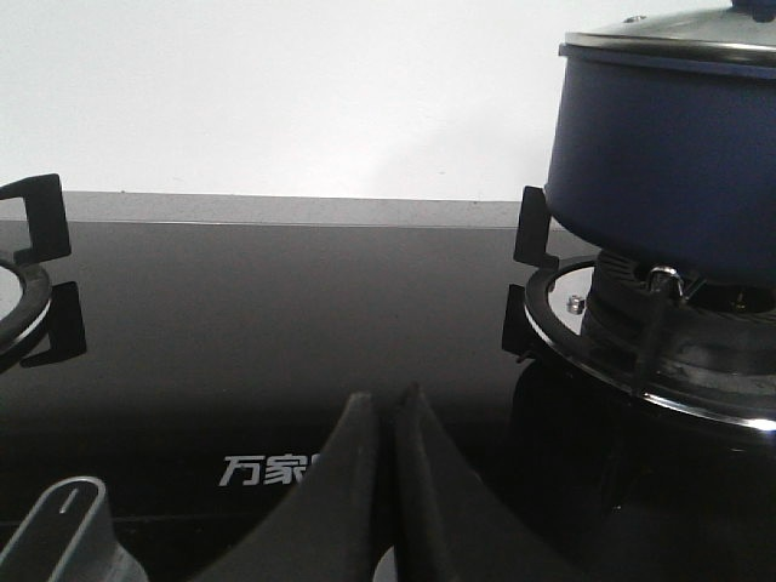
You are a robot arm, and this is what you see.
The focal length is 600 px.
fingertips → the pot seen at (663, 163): 18.2 cm
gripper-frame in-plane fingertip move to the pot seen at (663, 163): 11.2 cm to the right / 2.6 cm up
